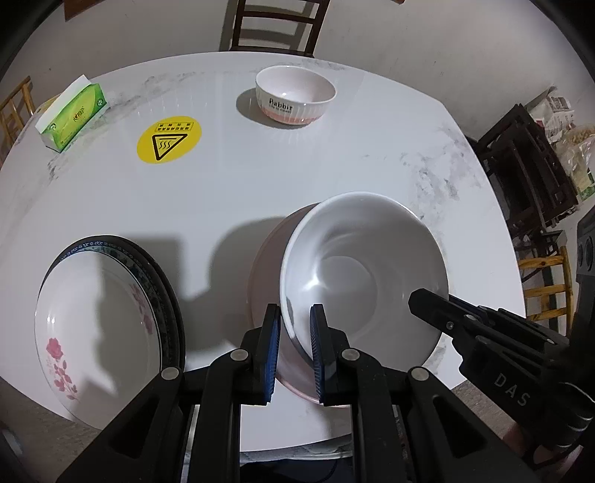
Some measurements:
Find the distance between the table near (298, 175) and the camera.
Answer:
0.271 meters
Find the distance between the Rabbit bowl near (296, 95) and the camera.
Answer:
0.309 meters
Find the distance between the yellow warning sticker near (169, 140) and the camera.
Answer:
0.251 meters
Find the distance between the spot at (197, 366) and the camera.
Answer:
0.181 meters
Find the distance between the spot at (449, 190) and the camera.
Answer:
0.341 meters
